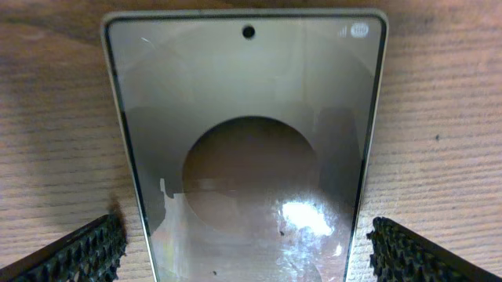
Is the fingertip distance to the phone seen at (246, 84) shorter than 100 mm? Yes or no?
yes
